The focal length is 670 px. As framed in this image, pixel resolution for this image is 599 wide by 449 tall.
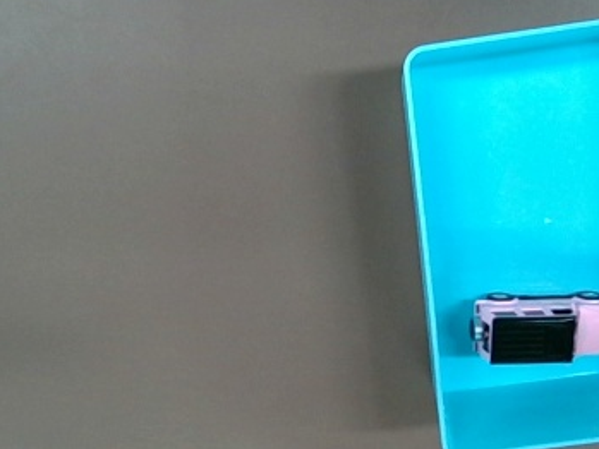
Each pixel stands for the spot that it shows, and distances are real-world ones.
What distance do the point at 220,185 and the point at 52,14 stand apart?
19.7 centimetres

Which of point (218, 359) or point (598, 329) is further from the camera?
point (218, 359)

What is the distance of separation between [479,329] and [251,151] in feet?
0.811

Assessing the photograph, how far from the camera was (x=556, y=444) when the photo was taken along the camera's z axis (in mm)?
514

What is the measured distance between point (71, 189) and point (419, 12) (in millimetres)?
333

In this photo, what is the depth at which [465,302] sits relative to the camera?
1.955 feet

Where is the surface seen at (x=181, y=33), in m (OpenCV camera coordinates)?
(-0.098, -0.158, 0.559)

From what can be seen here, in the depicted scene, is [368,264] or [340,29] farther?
[368,264]

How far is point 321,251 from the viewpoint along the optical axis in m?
0.592

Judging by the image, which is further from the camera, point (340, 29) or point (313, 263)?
point (313, 263)

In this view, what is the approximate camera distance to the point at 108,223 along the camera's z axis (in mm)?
592

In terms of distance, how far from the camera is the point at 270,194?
22.95 inches

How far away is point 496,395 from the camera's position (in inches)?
23.47

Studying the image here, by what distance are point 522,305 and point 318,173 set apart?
209mm

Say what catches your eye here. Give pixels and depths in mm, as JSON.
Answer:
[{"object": "jeep", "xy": [541, 329], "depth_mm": 544}]

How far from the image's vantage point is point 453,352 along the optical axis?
23.83 inches

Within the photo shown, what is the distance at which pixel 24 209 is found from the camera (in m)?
0.592

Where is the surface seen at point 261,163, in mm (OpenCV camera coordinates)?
(-33, -52, 578)
